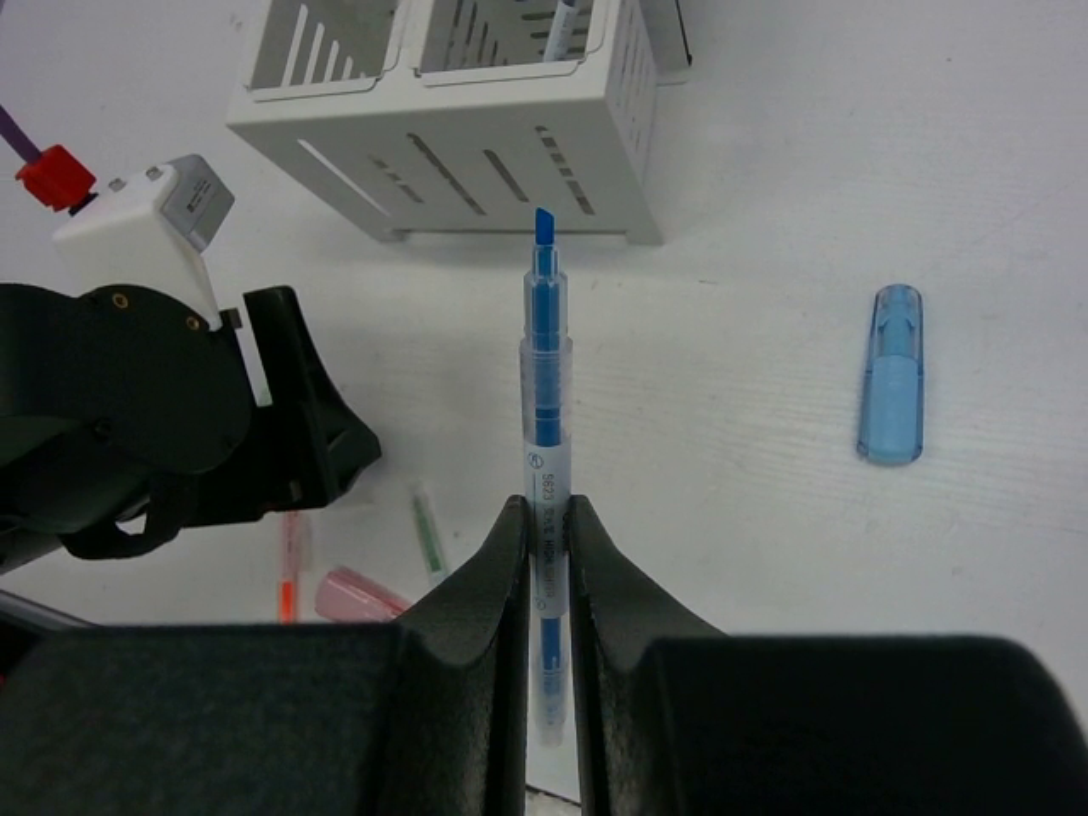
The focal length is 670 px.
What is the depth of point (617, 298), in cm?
37.1
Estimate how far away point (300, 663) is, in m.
0.033
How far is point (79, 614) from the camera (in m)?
0.456
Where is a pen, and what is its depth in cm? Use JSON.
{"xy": [546, 347], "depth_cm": 12.2}
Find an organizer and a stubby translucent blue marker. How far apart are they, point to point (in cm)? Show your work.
Organizer: pixel (420, 114), depth ≈ 27.9 cm
Stubby translucent blue marker: pixel (893, 400), depth ≈ 30.4 cm
Gap across the image ≈ 24.2 cm
Depth gap = 30.4 - 27.9 = 2.5 cm
Total distance = √(gap across the image² + depth gap²) = √(24.2² + 2.5²) = 24.3 cm
